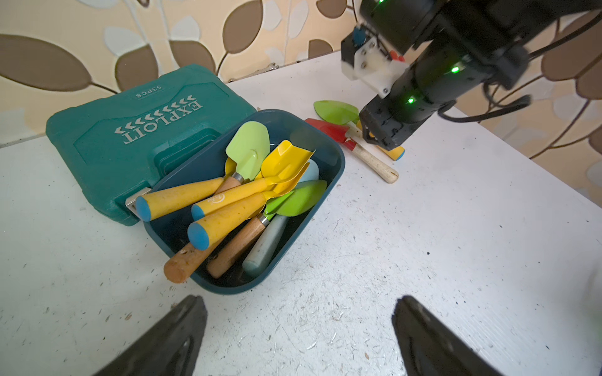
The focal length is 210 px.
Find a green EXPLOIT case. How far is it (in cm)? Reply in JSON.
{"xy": [122, 140], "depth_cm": 28.3}
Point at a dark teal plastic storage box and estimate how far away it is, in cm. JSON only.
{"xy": [203, 167], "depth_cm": 28.4}
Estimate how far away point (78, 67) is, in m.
0.332
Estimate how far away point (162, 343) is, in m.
0.067
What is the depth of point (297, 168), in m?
0.328
